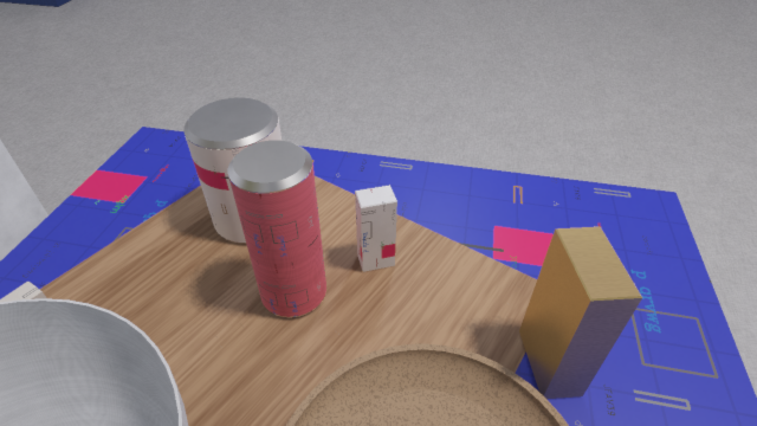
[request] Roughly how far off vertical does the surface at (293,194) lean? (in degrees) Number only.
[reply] 0
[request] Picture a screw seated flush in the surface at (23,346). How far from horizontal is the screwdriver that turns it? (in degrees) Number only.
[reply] 12
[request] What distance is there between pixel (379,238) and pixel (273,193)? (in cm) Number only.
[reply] 12.2
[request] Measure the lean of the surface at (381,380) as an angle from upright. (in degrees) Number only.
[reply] 60
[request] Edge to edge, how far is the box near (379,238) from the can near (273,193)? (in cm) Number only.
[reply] 3.3
